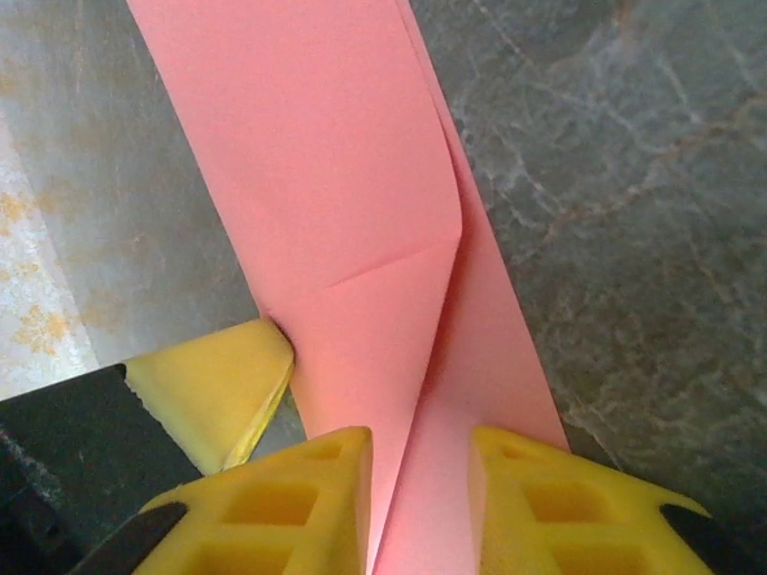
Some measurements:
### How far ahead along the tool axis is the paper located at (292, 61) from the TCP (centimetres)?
Approx. 4.1 centimetres

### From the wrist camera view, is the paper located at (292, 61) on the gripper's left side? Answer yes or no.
Yes

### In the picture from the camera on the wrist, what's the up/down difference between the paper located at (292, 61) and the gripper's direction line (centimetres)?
Up: 6.4 centimetres

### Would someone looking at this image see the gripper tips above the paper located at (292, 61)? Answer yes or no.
No

